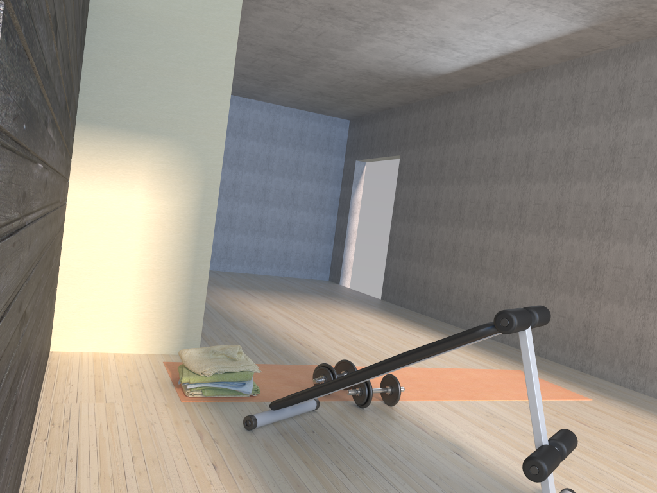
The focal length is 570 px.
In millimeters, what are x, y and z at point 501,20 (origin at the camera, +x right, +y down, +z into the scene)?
(1391, -1819, 4576)

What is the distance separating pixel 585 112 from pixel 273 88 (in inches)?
173

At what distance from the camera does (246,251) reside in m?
9.20

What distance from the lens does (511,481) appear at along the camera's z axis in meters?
2.36

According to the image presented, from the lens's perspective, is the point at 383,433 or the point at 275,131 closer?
the point at 383,433

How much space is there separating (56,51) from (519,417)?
2.98 m

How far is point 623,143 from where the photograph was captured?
15.3 ft

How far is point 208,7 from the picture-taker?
3553 millimetres

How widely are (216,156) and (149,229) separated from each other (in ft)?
2.04

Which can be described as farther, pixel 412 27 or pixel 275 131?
pixel 275 131

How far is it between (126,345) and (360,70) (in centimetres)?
435

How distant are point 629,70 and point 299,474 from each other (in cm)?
430

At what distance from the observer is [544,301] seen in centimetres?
528

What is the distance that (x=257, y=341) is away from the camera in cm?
436

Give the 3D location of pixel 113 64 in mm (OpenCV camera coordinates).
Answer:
(-1274, -1077, 3368)

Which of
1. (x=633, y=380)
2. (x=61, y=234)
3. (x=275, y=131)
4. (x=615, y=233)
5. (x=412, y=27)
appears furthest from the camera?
(x=275, y=131)

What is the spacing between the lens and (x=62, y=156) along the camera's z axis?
2.14 m

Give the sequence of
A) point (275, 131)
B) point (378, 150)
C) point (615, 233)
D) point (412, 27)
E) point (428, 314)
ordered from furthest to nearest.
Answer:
point (275, 131), point (378, 150), point (428, 314), point (412, 27), point (615, 233)

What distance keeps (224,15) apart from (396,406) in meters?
2.61

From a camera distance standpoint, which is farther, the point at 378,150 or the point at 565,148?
the point at 378,150

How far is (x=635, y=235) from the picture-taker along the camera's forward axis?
14.7 feet

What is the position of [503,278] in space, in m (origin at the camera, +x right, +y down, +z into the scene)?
(1.79, 0.33, 5.82)

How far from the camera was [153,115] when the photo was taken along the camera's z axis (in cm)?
348
